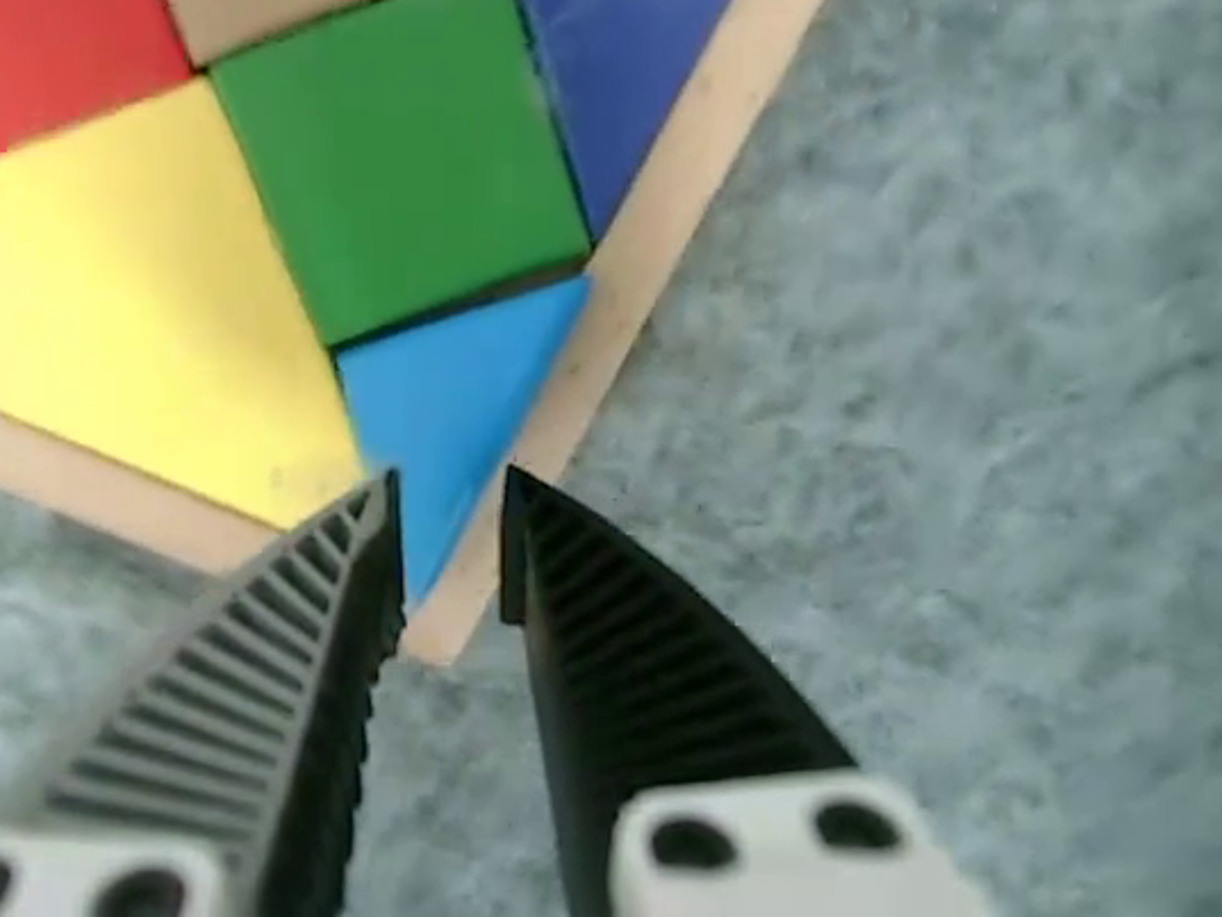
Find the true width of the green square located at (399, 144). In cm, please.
3.5cm or so.
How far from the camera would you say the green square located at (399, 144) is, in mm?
It's 120mm away.
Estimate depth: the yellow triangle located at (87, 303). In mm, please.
That's 127mm.
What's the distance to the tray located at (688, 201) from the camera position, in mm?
About 123mm.
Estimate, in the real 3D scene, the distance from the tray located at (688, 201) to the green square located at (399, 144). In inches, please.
Around 1.4in.
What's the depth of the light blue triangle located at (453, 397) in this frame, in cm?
13.0cm, roughly.
